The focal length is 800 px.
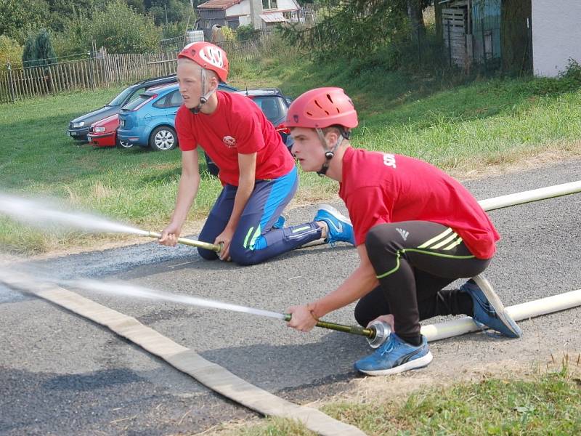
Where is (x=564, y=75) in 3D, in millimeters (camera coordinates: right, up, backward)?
(6939, 3594, -20297)

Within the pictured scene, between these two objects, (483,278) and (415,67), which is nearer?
(483,278)

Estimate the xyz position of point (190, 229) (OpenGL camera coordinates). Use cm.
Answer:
(-103, -12, -827)

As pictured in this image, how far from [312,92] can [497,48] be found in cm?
2234

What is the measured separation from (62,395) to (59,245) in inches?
141

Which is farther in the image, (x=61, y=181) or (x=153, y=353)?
(x=61, y=181)

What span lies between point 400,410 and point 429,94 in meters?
21.7

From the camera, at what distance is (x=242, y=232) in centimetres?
674

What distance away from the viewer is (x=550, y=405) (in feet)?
12.2

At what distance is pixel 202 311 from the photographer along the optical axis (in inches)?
228

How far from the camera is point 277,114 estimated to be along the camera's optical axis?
16422 millimetres

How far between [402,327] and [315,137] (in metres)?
1.15

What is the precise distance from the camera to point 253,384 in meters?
4.49

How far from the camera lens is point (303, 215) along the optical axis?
28.0ft

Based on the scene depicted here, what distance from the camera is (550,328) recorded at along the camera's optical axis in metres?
4.95

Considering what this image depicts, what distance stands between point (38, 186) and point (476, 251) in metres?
14.1

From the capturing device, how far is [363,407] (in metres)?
3.93

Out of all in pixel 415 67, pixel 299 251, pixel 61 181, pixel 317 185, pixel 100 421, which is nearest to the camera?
pixel 100 421

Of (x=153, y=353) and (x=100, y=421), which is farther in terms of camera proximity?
(x=153, y=353)

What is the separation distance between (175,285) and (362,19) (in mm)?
19448

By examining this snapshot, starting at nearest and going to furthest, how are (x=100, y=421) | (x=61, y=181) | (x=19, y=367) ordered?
(x=100, y=421) < (x=19, y=367) < (x=61, y=181)

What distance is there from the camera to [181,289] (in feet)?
20.9

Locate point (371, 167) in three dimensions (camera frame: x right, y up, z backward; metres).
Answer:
(0.42, 0.26, -4.12)
